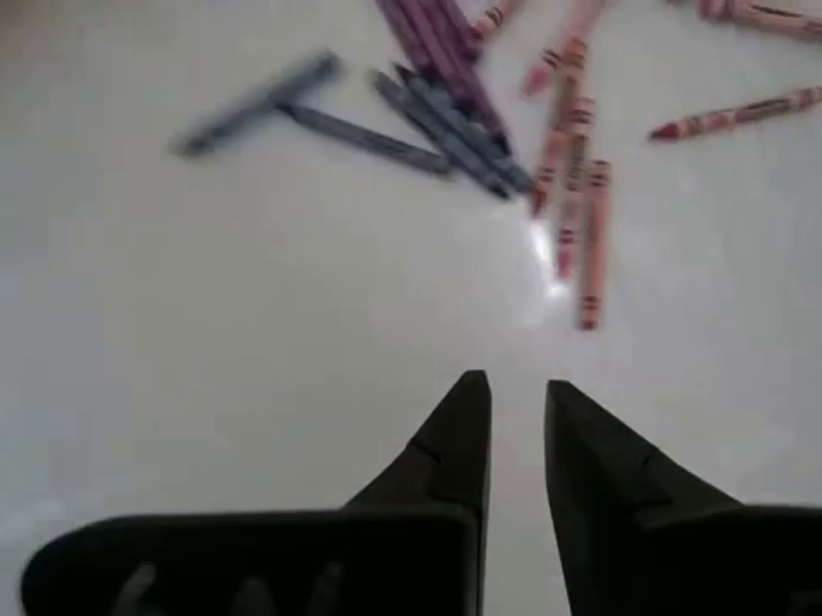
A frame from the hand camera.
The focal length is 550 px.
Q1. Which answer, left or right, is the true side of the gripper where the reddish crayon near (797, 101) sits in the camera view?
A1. right

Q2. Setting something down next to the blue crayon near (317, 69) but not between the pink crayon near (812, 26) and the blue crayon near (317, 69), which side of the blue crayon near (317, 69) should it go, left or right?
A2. left

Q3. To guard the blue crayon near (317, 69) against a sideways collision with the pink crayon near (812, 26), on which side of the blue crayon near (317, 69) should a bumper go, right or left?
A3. right

